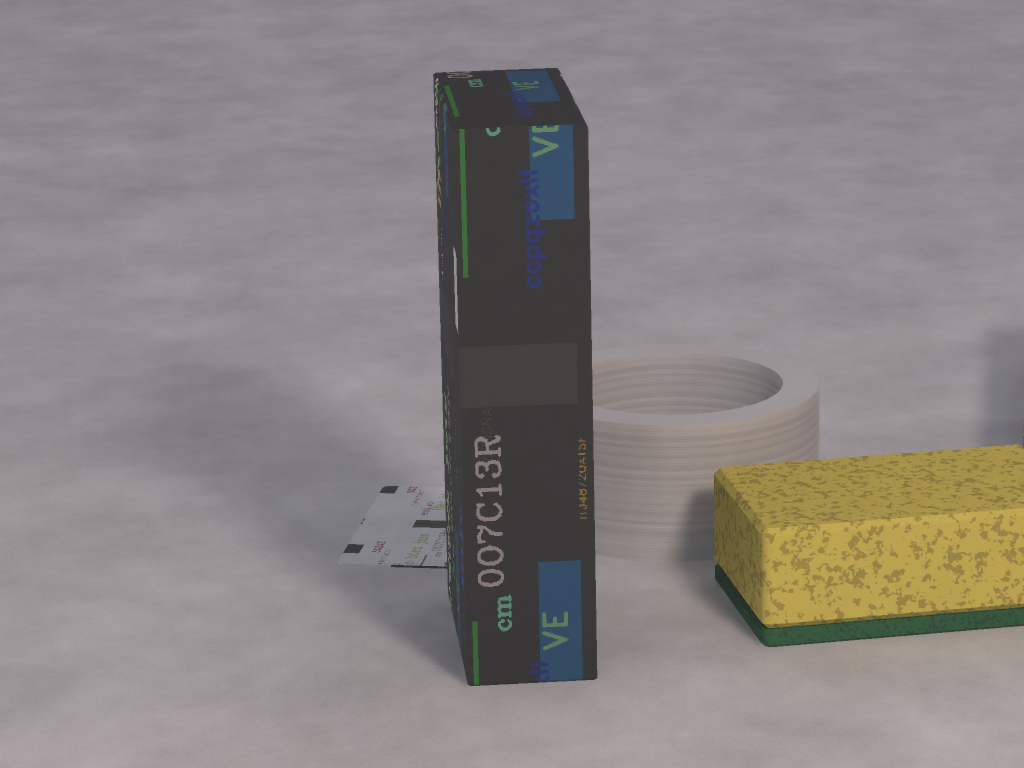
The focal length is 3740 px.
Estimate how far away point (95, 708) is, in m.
1.138
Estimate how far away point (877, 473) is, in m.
1.218
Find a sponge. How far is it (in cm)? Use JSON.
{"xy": [873, 544], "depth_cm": 117.2}
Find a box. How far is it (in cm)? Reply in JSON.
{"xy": [516, 374], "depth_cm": 112.2}
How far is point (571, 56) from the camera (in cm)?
209.7
